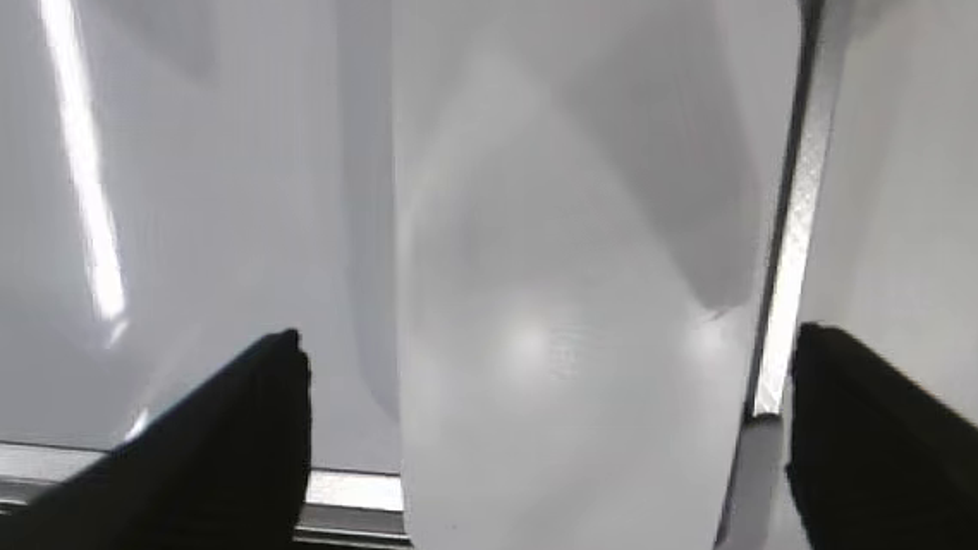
planar TCP move to the white rounded oblong plastic eraser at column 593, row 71 ... 0.8 cm right / 3.9 cm up
TCP to the white rounded oblong plastic eraser along tool axis ... 2.5 cm
